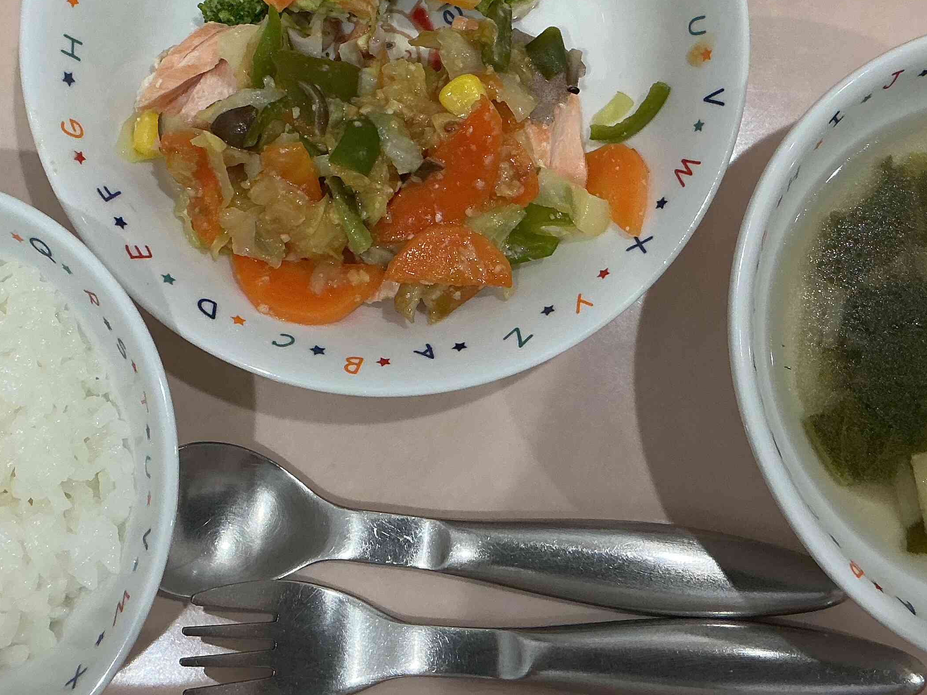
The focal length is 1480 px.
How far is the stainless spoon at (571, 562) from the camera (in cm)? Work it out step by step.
Edges: (165, 566), (841, 592)
Actual size parallel to the image plane ≈ 13.5 cm
Apparent size = √((841 − 165)² + (592 − 566)²) = 676 px
Distance = focal length × actual size / apparent size = 1480 × 13.5 / 676 = 29.6 cm
